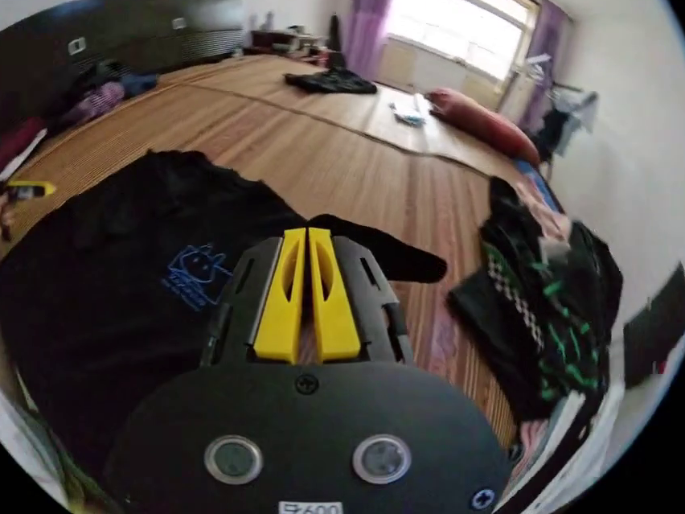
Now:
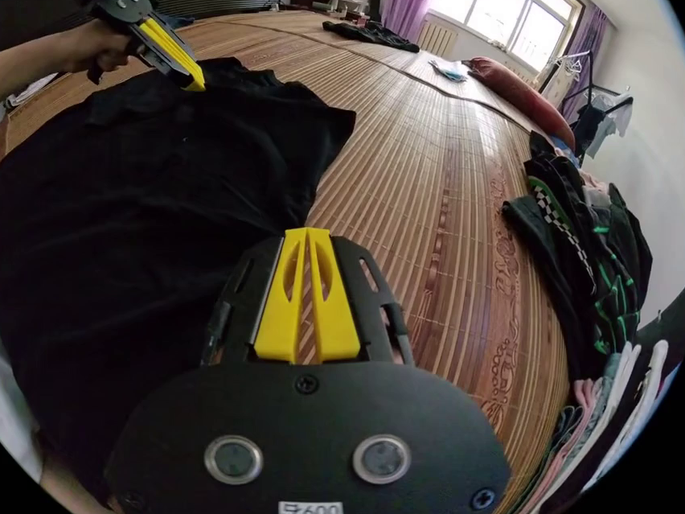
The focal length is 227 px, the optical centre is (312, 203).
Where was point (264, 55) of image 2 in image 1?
[228, 138]
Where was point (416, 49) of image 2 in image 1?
[375, 90]
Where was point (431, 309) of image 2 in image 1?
hidden
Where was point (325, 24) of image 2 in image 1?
[286, 76]
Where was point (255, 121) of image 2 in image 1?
[227, 241]
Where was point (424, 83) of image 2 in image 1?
[383, 143]
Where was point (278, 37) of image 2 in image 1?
[241, 106]
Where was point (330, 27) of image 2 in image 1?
[292, 81]
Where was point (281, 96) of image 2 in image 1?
[247, 204]
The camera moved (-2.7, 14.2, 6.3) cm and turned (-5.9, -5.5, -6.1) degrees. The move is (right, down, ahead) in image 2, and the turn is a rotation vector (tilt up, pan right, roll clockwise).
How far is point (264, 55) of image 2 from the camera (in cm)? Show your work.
Match in image 1: (228, 138)
Lens distortion: too large to triangulate
Estimated depth ≈ 55.9 cm
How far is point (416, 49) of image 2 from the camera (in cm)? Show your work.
Match in image 1: (375, 90)
Lens distortion: too large to triangulate
Estimated depth ≈ 107.7 cm
